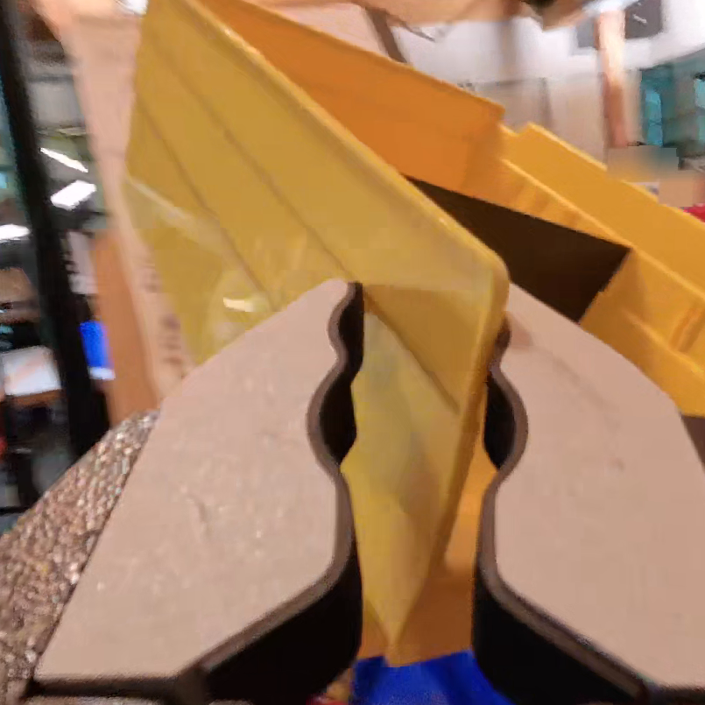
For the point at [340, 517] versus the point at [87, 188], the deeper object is the point at [87, 188].
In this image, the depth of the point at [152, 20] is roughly 28.0 cm.
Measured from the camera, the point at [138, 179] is 29.3 cm away.
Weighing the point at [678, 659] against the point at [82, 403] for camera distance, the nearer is the point at [678, 659].
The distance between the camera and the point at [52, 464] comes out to 339.9 cm.
